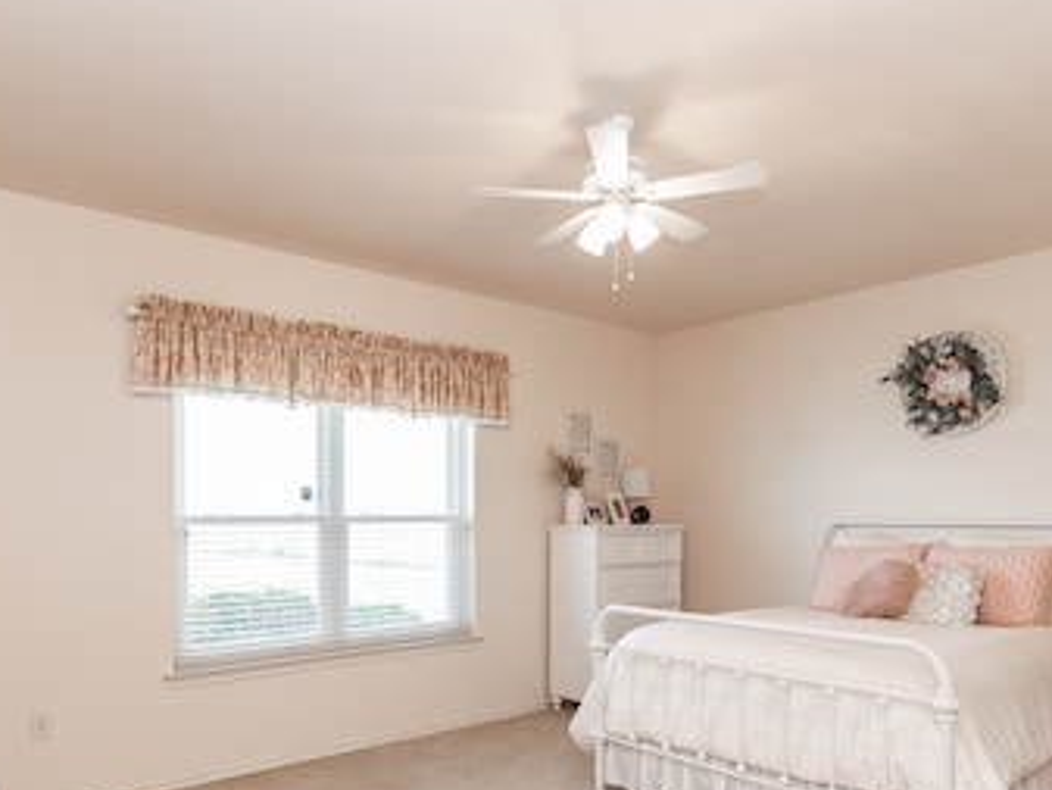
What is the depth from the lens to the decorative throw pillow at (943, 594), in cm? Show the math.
Opposite edges: (912, 596), (981, 595)
Real size across the view ≈ 30.7 cm
Size in the image = √((981 - 912)² + (596 - 595)²) = 69 px
Focal length ≈ 850 px
Depth = focal length × real size / size in the image = 850 × 30.7 / 69 = 378.2 cm
